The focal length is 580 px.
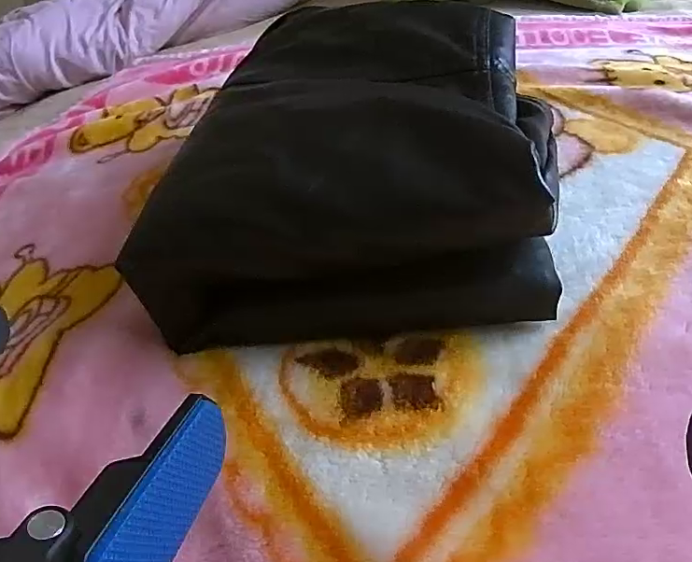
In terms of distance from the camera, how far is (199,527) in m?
0.21

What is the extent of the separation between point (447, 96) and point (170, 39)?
911 millimetres

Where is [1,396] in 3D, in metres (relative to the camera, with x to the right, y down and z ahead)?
(-0.195, 0.065, 0.274)

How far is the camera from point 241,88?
0.35 m

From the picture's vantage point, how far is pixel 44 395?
0.893ft

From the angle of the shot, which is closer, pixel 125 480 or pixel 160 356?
pixel 125 480

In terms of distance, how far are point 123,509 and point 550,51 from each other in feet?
2.21

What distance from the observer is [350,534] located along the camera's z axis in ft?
0.65

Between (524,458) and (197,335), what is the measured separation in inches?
6.66

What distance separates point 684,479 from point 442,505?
0.09 metres

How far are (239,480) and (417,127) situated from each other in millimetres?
166

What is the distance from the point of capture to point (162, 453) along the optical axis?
0.10 m

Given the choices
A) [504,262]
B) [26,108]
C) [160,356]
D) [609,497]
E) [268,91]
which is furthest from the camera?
[26,108]

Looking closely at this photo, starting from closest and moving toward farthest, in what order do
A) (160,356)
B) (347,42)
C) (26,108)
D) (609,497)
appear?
(609,497) → (160,356) → (347,42) → (26,108)

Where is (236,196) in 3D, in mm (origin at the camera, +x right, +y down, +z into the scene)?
(-49, -36, 249)

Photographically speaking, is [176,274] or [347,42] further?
[347,42]

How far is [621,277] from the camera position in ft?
0.90

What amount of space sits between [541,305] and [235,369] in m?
0.15

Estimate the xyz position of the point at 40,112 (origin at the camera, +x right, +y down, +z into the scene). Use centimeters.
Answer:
(-53.4, -26.9, 85.1)

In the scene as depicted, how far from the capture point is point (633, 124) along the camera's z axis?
422 mm

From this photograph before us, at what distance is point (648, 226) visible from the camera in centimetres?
30.6

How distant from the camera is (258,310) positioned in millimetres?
278

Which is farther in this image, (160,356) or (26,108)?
(26,108)
